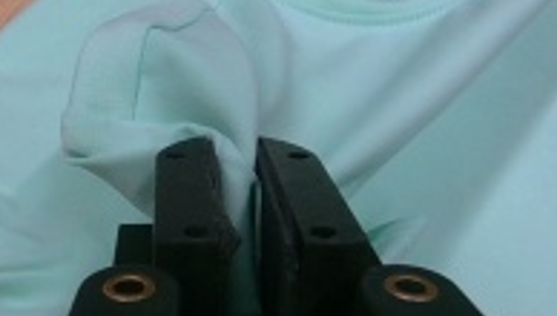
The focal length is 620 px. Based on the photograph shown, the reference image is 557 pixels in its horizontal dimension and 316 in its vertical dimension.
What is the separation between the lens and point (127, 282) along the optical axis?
0.07 m

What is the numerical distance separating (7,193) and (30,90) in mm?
36

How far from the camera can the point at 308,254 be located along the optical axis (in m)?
0.08

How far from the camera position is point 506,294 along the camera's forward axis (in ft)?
0.54

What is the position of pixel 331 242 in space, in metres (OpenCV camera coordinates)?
(0.007, 0.011, 0.084)

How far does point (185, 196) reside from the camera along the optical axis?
9.1 centimetres

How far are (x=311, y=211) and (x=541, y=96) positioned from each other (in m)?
0.13

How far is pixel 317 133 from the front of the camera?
0.487 ft

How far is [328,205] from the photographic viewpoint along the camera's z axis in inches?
3.64

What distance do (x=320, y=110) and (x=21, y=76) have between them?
94 millimetres

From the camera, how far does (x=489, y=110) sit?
0.20 metres

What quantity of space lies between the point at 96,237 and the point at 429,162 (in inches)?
3.72

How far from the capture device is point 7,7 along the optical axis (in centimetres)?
19.4

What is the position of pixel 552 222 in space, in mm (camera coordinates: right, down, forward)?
(72, 18, 178)

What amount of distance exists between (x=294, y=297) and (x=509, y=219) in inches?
4.31

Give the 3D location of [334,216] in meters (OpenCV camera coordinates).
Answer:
(0.008, 0.008, 0.090)

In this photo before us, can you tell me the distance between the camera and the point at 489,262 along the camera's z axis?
16.9cm
